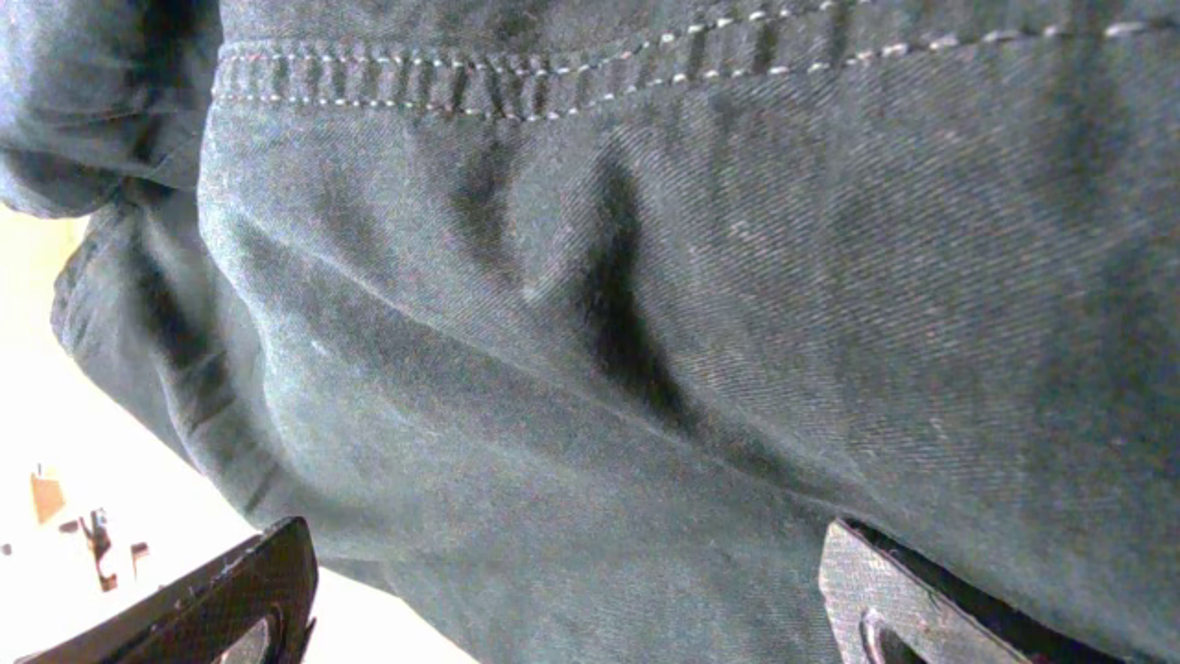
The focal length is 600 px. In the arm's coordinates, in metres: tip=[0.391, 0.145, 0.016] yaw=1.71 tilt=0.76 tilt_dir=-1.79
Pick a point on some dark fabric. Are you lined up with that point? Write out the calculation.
Dark fabric: pixel (624, 284)
Spot straight below the gripper: (668, 498)
Error right in the image ≈ 0.005 m (as if seen from straight overhead; perspective puts the point's pixel left of the landing spot)
Error up in the image ≈ 0.043 m
Image right, in the arm's axes = (cos(yaw), sin(yaw)) = (cos(1.71), sin(1.71)) = (-0.139, 0.990)
Image up, in the arm's axes = (-sin(yaw), cos(yaw)) = (-0.990, -0.139)
Move = error right * image right + error up * image up = 0.005 * (-0.139, 0.990) + 0.043 * (-0.990, -0.139) = (-0.043, -0.001) m
Goal = tip + move = (0.391, 0.145) + (-0.043, -0.001) = (0.348, 0.144) m
Length of the move = sqrt((-0.043)^2 + (-0.001)^2) = 0.043 m
Lined up (within 0.02 m)? 0.043 >= 0.02, so no
